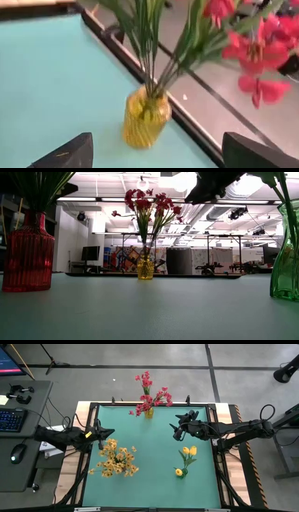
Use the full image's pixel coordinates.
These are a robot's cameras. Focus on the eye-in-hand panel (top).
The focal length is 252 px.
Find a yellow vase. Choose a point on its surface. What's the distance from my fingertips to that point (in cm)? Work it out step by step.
Where the fingertips would meet: at (163, 142), depth ≈ 10.9 cm
Yellow vase: at (145, 118), depth ≈ 37.6 cm
Forward = object depth - fingertip depth = 37.6 - 10.9 = 26.7 cm
Right of the fingertips ≈ -0.2 cm
Down from the fingertips ≈ 0.8 cm
Distance = √(forward² + right² + down²) = √(26.7² + (-0.2)² + 0.8²) = 26.7 cm
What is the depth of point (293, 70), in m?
2.630
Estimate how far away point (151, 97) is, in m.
0.370
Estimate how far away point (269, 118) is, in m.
2.057
